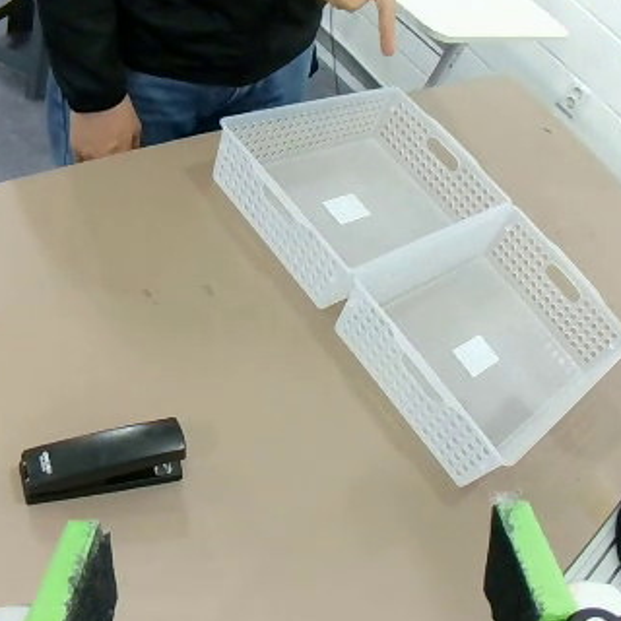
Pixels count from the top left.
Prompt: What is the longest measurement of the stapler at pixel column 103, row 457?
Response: 4.6 inches

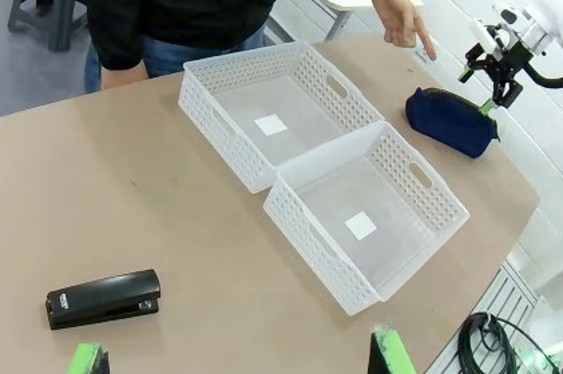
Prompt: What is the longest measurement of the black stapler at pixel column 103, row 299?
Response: 4.6 inches

